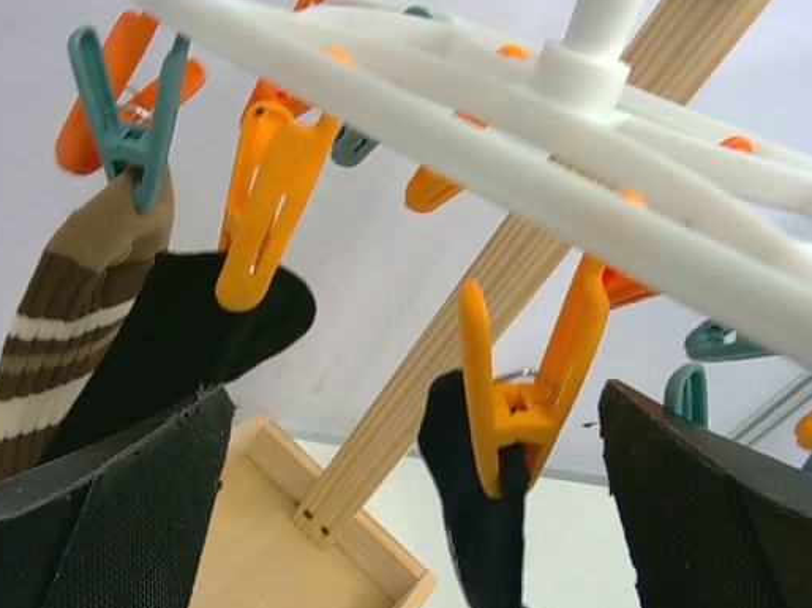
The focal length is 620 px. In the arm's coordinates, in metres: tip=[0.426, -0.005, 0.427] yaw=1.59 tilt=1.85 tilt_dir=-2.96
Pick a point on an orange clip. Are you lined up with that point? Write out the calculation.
Orange clip: pixel (507, 427)
Going straight down, the gripper lands at: (409, 395)
Offset right in the image: about 0.020 m
Offset up in the image: about -0.011 m
Image right, in the arm's axes = (cos(yaw), sin(yaw)) = (cos(1.59), sin(1.59)) = (-0.019, 1.000)
Image up, in the arm's axes = (-sin(yaw), cos(yaw)) = (-1.000, -0.019)
Move = offset right * image right + offset up * image up = 0.020 * (-0.019, 1.000) + (-0.011) * (-1.000, -0.019) = (0.011, 0.020) m
Target = tip + move = (0.426, -0.005) + (0.011, 0.020) = (0.437, 0.015) m
Distance to move = sqrt(0.011^2 + 0.020^2) = 0.023 m
Lined up (within 0.02 m)? 0.023 >= 0.02, so no
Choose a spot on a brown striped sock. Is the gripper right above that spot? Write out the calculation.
Brown striped sock: pixel (93, 267)
Going straight down, the gripper lands at: (409, 395)
Offset right in the image: about -0.092 m
Offset up in the image: about 0.063 m
Image right, in the arm's axes = (cos(yaw), sin(yaw)) = (cos(1.59), sin(1.59)) = (-0.019, 1.000)
Image up, in the arm's axes = (-sin(yaw), cos(yaw)) = (-1.000, -0.019)
Move = offset right * image right + offset up * image up = -0.092 * (-0.019, 1.000) + 0.063 * (-1.000, -0.019) = (-0.061, -0.093) m
Target = tip + move = (0.426, -0.005) + (-0.061, -0.093) = (0.365, -0.098) m
Distance to move = sqrt((-0.061)^2 + (-0.093)^2) = 0.111 m
Lined up (within 0.02 m)? 0.111 >= 0.02, so no
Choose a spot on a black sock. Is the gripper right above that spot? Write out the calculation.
Black sock: pixel (493, 551)
Going straight down, the gripper lands at: (409, 395)
Offset right in the image: about 0.035 m
Offset up in the image: about -0.018 m
Image right, in the arm's axes = (cos(yaw), sin(yaw)) = (cos(1.59), sin(1.59)) = (-0.019, 1.000)
Image up, in the arm's axes = (-sin(yaw), cos(yaw)) = (-1.000, -0.019)
Move = offset right * image right + offset up * image up = 0.035 * (-0.019, 1.000) + (-0.018) * (-1.000, -0.019) = (0.017, 0.035) m
Target = tip + move = (0.426, -0.005) + (0.017, 0.035) = (0.443, 0.030) m
Distance to move = sqrt(0.017^2 + 0.035^2) = 0.039 m
Lined up (within 0.02 m)? 0.039 >= 0.02, so no
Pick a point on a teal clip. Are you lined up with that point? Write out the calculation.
Teal clip: pixel (125, 142)
Going straight down, the gripper lands at: (409, 395)
Offset right in the image: about -0.096 m
Offset up in the image: about 0.071 m
Image right, in the arm's axes = (cos(yaw), sin(yaw)) = (cos(1.59), sin(1.59)) = (-0.019, 1.000)
Image up, in the arm's axes = (-sin(yaw), cos(yaw)) = (-1.000, -0.019)
Move = offset right * image right + offset up * image up = -0.096 * (-0.019, 1.000) + 0.071 * (-1.000, -0.019) = (-0.069, -0.097) m
Target = tip + move = (0.426, -0.005) + (-0.069, -0.097) = (0.357, -0.102) m
Distance to move = sqrt((-0.069)^2 + (-0.097)^2) = 0.119 m
Lined up (within 0.02 m)? 0.119 >= 0.02, so no
